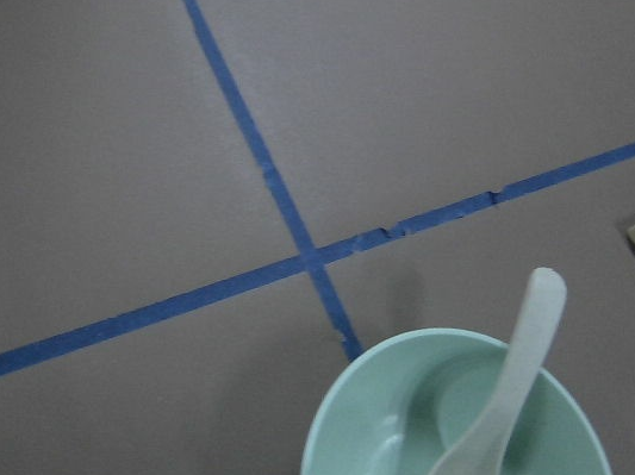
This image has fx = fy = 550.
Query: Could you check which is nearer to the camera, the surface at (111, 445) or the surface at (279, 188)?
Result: the surface at (111, 445)
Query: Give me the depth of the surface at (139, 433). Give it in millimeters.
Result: 251 mm
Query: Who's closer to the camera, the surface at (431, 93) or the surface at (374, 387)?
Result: the surface at (374, 387)
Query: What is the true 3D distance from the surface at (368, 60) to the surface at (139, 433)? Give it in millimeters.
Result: 263 mm
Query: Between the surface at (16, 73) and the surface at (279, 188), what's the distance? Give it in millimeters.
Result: 159 mm
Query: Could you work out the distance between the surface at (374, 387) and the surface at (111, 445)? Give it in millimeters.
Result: 121 mm
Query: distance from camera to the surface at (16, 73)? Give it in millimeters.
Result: 309 mm
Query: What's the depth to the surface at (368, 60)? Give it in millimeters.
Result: 367 mm
